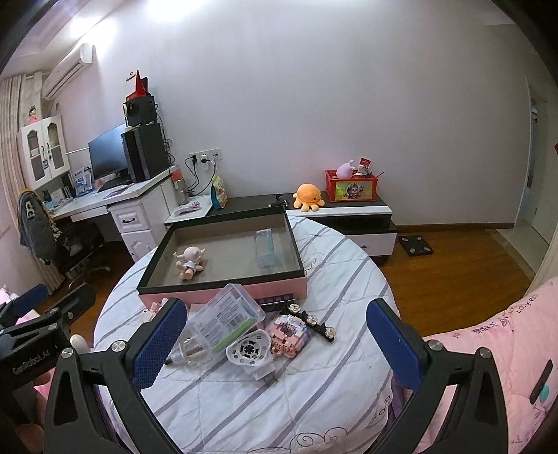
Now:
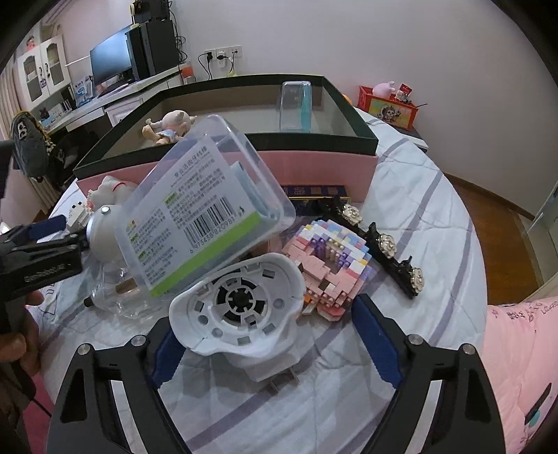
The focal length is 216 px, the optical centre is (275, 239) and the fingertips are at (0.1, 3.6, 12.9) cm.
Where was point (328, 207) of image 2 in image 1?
[283, 306]
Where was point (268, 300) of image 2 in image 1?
[259, 347]
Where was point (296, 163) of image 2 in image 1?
[266, 287]
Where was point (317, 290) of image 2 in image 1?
[281, 344]
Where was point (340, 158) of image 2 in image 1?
[287, 282]
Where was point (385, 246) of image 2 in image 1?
[309, 320]
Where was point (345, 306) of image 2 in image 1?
[294, 350]
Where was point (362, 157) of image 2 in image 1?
[298, 279]
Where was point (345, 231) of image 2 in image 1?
[294, 318]
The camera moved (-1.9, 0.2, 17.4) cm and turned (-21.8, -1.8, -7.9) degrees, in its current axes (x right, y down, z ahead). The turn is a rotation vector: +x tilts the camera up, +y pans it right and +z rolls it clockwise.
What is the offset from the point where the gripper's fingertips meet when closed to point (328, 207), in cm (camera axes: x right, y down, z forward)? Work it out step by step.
Same point in image 1: (283, 306)
Lens distortion: small
With the camera's turn undone = (283, 306) rotated by (21.8, 1.8, 7.9) degrees = (286, 223)
Shift in x = 286 - 328 = -42 px
Pixels from centre = 286 - 275 = 11 px
Depth = (focal length × move right - pixels from centre × move ahead) / shift = (216 × (-1.9) - 11 × 17.4) / (-42) = (-410.4 - 191.4) / (-42) = -601.8 / (-42) = 14.3 cm
Right of the camera = (x - centre x) × depth / focal length = (328 - 275) × 14.3 / 216 = 3.5 cm
Down from the camera = (y - centre y) × depth / focal length = (207 - 239) × 14.3 / 216 = -2.1 cm
From the fingertips = (right, down, depth) - fingertips = (3.5, -2.1, 14.3) - (0.1, 3.6, 12.9) = (3.4, -5.7, 1.4) cm
If I closed now, would that point be between the fingertips? no
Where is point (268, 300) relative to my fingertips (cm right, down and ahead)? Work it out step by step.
Same point in image 1: (259, 347)
Lens distortion: too large to triangulate
Depth ≈ 8.6 cm
Right of the camera = (x - centre x) × depth / focal length = (268 - 275) × 8.6 / 216 = -0.3 cm
Down from the camera = (y - centre y) × depth / focal length = (300 - 239) × 8.6 / 216 = 2.4 cm
From the fingertips = (right, down, depth) - fingertips = (-0.3, 2.4, 8.6) - (0.1, 3.6, 12.9) = (-0.4, -1.2, -4.3) cm
If I closed now, would that point be between the fingertips? no
